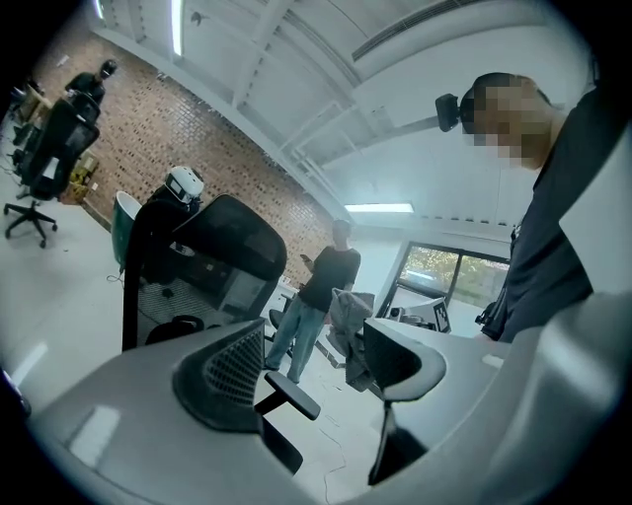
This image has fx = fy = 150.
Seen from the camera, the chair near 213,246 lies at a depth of 0.36 m.
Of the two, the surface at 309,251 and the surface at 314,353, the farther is the surface at 309,251.
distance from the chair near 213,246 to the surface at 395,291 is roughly 2.84 m
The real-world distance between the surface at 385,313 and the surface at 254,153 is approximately 3.56 m.
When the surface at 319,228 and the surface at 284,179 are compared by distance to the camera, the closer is the surface at 284,179.
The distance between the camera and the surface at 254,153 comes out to 2.15 m.
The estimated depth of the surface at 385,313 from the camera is 2.39 m.
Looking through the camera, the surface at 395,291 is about 2.49 m away.
